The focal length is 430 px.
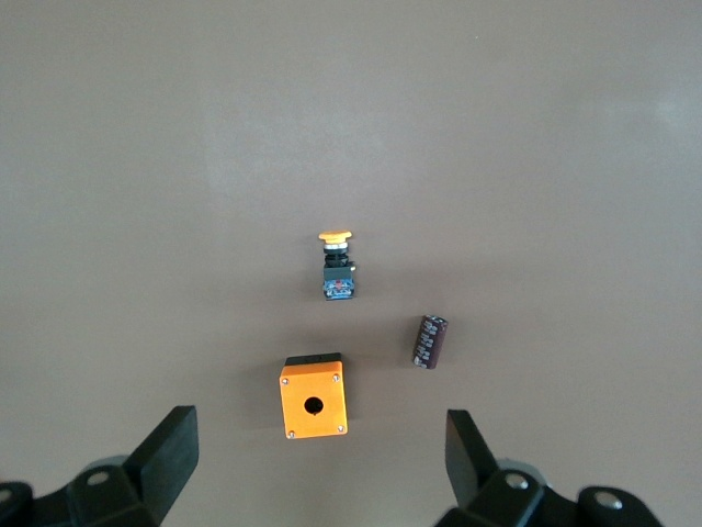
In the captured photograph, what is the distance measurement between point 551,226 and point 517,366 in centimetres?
18.5

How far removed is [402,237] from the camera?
525 mm

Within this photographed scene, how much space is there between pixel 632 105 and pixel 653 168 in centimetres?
8.1

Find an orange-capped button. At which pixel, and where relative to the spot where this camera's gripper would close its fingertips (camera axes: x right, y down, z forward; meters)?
(337, 270), offset (-0.008, -0.053, 0.337)

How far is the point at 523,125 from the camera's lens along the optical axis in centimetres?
50.9

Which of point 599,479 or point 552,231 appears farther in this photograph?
point 599,479

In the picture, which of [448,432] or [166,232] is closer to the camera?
[448,432]

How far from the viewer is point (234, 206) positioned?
513mm

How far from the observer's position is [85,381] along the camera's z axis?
54.0 cm

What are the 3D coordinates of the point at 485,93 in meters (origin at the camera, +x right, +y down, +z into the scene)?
(0.156, -0.203, 0.502)

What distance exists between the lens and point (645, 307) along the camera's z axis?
0.548m

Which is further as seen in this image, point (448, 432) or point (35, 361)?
point (35, 361)

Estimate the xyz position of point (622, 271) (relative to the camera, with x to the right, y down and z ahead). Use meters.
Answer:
(0.345, 0.008, 0.540)

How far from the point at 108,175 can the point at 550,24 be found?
551mm

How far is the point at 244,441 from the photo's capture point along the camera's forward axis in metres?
0.560

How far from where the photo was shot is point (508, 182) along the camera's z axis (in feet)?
1.702

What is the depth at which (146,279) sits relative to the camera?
523mm

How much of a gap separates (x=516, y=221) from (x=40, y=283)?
0.595m
